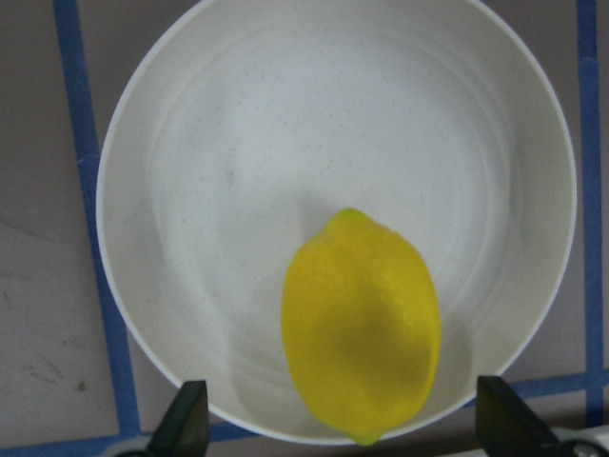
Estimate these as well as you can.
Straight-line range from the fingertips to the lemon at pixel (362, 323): 2.6 centimeters.
